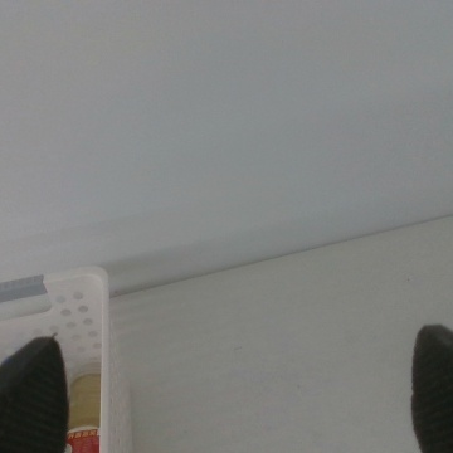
In the wrist-mounted camera's frame, is an up or a down shift needed to point at the tea bottle at [87, 402]?
(1) down
(2) up
1
lateral delta fingertips to the tea bottle at [87, 402]
(1) 12.6 cm to the right
(2) 12.6 cm to the left
2
Depth of the tea bottle at [87, 402] from the viewer?
(1) 79.0 cm
(2) 51.7 cm
2
